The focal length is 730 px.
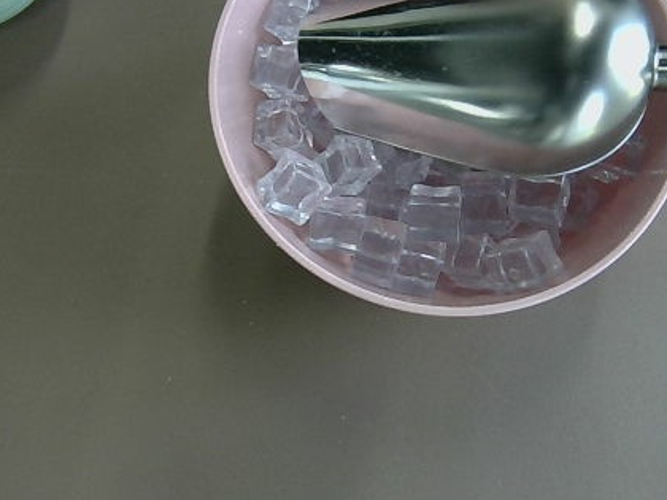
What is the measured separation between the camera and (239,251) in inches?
15.35

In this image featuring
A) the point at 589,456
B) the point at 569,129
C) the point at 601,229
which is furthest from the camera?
the point at 589,456

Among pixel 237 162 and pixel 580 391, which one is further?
pixel 580 391

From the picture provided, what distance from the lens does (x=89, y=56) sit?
416mm

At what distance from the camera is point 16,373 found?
1.245 feet

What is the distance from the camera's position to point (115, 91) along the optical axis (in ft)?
1.35

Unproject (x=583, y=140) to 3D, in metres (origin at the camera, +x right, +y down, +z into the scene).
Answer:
(0.101, -0.044, 0.295)

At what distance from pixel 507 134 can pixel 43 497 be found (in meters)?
0.28

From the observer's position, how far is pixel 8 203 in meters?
0.40

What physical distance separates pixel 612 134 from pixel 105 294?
259 mm

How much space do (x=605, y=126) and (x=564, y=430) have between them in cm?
15.8

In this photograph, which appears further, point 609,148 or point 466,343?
point 466,343

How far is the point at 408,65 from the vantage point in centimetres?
30.4

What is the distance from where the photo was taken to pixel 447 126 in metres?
0.31

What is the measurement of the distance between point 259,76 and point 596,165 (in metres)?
0.16

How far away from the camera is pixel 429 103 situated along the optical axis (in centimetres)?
30.4

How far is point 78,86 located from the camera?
1.354 feet

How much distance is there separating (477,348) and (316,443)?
0.09 metres

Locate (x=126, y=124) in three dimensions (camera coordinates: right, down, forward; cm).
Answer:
(-11.4, -6.9, 40.7)

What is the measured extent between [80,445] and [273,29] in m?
0.23

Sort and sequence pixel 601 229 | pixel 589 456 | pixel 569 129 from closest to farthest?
pixel 569 129
pixel 601 229
pixel 589 456

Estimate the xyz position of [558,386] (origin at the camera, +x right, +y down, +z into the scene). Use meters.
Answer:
(0.114, 0.069, 0.370)

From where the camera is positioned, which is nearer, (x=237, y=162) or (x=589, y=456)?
(x=237, y=162)
